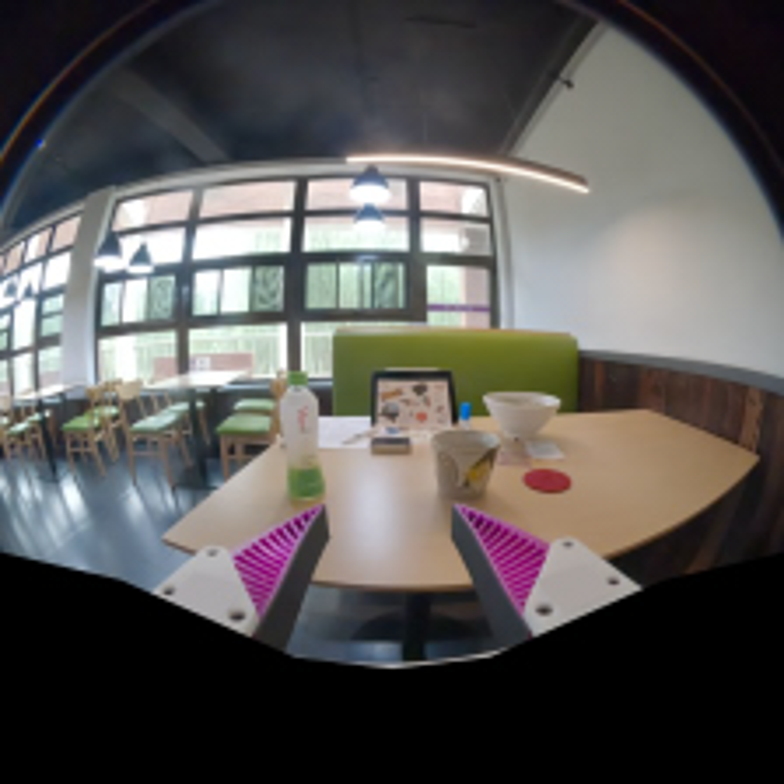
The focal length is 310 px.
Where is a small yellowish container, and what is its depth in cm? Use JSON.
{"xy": [463, 460], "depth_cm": 41.1}
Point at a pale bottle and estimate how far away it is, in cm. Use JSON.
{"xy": [302, 418], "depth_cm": 41.7}
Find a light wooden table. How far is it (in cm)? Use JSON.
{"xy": [404, 491], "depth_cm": 46.2}
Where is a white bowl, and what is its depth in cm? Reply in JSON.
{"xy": [523, 418], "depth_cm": 65.8}
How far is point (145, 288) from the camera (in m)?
2.59
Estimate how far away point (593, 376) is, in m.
1.37
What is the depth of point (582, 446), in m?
0.60
